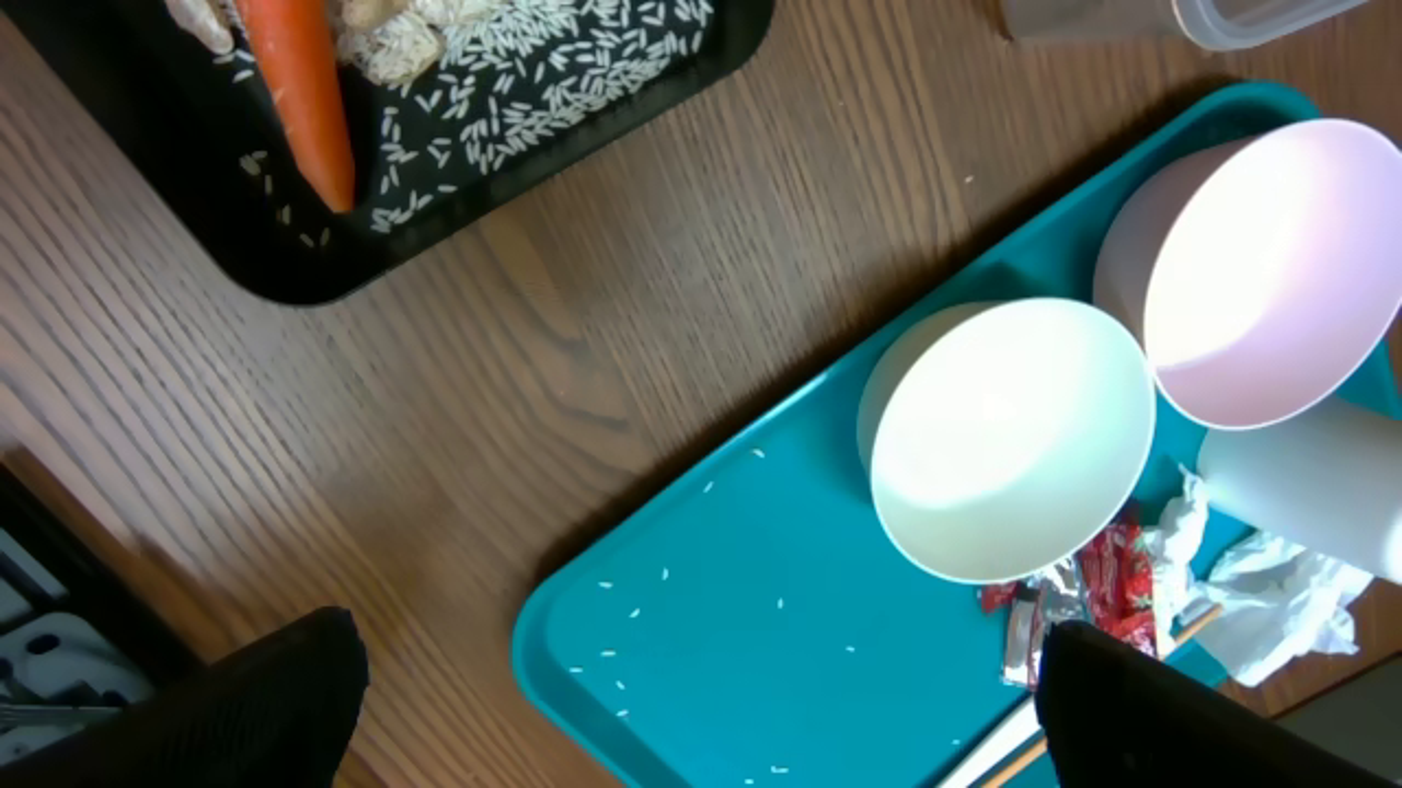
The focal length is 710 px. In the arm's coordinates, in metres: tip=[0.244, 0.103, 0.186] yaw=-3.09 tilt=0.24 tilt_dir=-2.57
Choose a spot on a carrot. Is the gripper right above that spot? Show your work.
Carrot: pixel (314, 84)
Where the gripper would land: (597, 317)
Error right in the picture ≈ -0.083 m
Error up in the picture ≈ 0.080 m
Picture right, in the arm's axes = (cos(yaw), sin(yaw)) = (cos(-3.09), sin(-3.09)) = (-0.999, -0.052)
Picture up, in the arm's axes = (-sin(yaw), cos(yaw)) = (0.052, -0.999)
Move = error right × picture right + error up × picture up = -0.083 × (-0.999, -0.052) + 0.080 × (0.052, -0.999) = (0.087, -0.076) m
Target = tip + move = (0.244, 0.103) + (0.087, -0.076) = (0.331, 0.027) m
Length of the move = √(0.087² + (-0.076)²) = 0.116 m
Lined up (within 0.02 m)? 0.116 ≥ 0.02, so no
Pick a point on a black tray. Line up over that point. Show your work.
Black tray: pixel (182, 121)
Where the gripper would land: (597, 317)
Error right in the picture ≈ -0.128 m
Error up in the picture ≈ 0.070 m
Picture right, in the arm's axes = (cos(yaw), sin(yaw)) = (cos(-3.09), sin(-3.09)) = (-0.999, -0.052)
Picture up, in the arm's axes = (-sin(yaw), cos(yaw)) = (0.052, -0.999)
Move = error right × picture right + error up × picture up = -0.128 × (-0.999, -0.052) + 0.070 × (0.052, -0.999) = (0.132, -0.063) m
Target = tip + move = (0.244, 0.103) + (0.132, -0.063) = (0.376, 0.040) m
Length of the move = √(0.132² + (-0.063)²) = 0.146 m
Lined up before the move (within 0.02 m)? 0.146 ≥ 0.02, so no
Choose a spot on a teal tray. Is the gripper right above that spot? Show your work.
Teal tray: pixel (741, 622)
Where the gripper would land: (597, 317)
Error right in the picture ≈ 0.061 m
Error up in the picture ≈ -0.146 m
Picture right, in the arm's axes = (cos(yaw), sin(yaw)) = (cos(-3.09), sin(-3.09)) = (-0.999, -0.052)
Picture up, in the arm's axes = (-sin(yaw), cos(yaw)) = (0.052, -0.999)
Move = error right × picture right + error up × picture up = 0.061 × (-0.999, -0.052) + (-0.146) × (0.052, -0.999) = (-0.069, 0.143) m
Target = tip + move = (0.244, 0.103) + (-0.069, 0.143) = (0.175, 0.246) m
Length of the move = √((-0.069)² + 0.143²) = 0.159 m
Lined up (within 0.02 m)? 0.159 ≥ 0.02, so no
